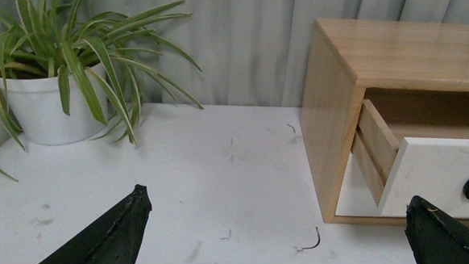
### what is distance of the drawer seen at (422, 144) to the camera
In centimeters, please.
23.8 cm

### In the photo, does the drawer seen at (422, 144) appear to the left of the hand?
no

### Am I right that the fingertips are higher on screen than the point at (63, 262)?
yes

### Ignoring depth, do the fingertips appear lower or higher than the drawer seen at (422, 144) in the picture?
lower

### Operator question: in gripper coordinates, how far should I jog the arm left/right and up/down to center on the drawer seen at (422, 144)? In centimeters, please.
12.4 cm to the right; 6.2 cm down

